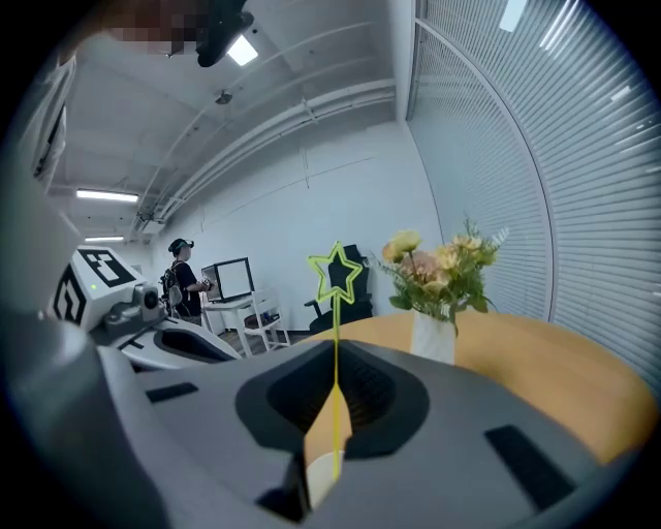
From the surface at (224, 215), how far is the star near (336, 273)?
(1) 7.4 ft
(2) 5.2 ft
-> 1
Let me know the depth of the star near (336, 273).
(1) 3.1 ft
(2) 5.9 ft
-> 2
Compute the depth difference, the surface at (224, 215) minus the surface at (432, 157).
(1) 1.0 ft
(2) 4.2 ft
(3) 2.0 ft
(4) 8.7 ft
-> 2
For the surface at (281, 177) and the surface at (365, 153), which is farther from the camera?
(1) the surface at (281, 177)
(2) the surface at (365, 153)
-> 1
